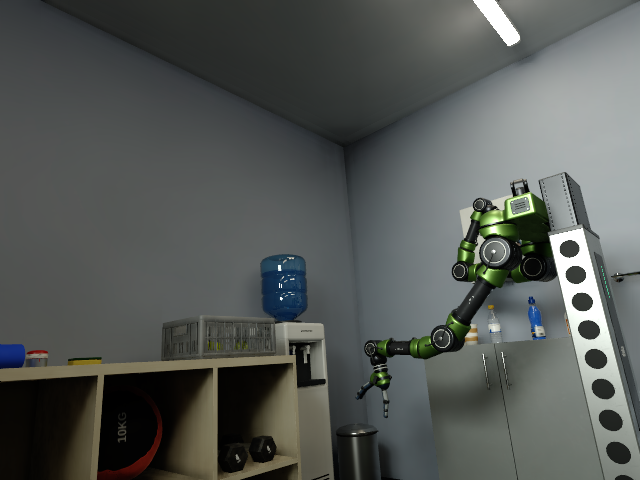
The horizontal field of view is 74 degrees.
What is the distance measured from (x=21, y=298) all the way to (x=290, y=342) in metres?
1.248

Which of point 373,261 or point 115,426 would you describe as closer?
point 115,426

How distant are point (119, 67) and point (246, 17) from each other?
0.719 metres

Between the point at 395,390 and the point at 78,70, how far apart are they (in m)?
2.640

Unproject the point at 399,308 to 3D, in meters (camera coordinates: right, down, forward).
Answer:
(0.556, 0.479, 2.982)

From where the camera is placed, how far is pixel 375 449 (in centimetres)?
249.5

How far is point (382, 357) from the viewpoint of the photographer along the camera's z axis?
181.3cm

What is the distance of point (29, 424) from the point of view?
159.3 centimetres

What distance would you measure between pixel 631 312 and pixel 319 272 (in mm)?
1791

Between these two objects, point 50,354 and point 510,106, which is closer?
point 50,354

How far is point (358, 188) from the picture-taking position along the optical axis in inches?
134.57

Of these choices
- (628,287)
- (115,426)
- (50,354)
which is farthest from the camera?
(628,287)

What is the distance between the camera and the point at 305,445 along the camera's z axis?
83.68 inches

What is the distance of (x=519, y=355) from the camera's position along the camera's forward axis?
6.580ft

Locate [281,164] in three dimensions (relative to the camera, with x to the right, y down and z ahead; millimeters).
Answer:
(-270, -530, 2989)

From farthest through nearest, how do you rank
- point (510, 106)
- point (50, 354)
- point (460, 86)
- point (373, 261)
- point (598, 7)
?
point (373, 261) → point (460, 86) → point (510, 106) → point (598, 7) → point (50, 354)

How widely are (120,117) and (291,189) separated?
119.3 cm

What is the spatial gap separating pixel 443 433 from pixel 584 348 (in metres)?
1.042

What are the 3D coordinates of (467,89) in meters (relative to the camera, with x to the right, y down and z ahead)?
(1.000, -1.020, 2.889)

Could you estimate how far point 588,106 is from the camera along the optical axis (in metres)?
2.359

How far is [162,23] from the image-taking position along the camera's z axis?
220.4 cm

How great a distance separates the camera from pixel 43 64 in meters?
1.962

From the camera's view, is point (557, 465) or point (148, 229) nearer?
point (557, 465)
